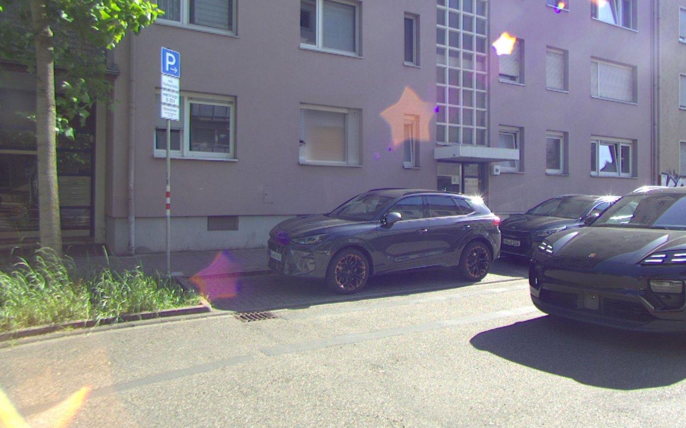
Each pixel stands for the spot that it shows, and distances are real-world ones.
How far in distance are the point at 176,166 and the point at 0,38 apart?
422cm

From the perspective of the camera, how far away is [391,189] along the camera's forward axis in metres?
13.4

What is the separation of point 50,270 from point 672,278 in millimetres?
7222

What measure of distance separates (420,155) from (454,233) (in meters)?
5.51

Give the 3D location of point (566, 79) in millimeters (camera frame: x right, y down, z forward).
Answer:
(7835, -4536, 17095)

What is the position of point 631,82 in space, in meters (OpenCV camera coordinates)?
(11.33, -4.98, 19.17)

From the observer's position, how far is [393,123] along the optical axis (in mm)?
13361

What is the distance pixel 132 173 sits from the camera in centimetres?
1008

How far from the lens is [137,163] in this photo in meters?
10.1

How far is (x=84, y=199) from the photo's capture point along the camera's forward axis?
39.6ft

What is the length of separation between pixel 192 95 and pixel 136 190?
237 cm

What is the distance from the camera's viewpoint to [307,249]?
25.0 ft

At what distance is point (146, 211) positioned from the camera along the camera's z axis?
1027 centimetres

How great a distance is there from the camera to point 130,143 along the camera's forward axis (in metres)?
10.0

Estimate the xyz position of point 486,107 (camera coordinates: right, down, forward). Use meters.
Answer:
(4.44, -3.20, 15.16)

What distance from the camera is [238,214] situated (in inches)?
446

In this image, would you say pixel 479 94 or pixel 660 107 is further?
pixel 660 107

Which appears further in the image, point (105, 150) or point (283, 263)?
point (105, 150)

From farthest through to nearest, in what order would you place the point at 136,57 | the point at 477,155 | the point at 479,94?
the point at 479,94 → the point at 477,155 → the point at 136,57

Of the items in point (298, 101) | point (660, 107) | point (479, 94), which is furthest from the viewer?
point (660, 107)

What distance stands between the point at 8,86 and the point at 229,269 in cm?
701

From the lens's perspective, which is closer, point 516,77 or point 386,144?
point 386,144

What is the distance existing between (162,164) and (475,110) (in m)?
9.81
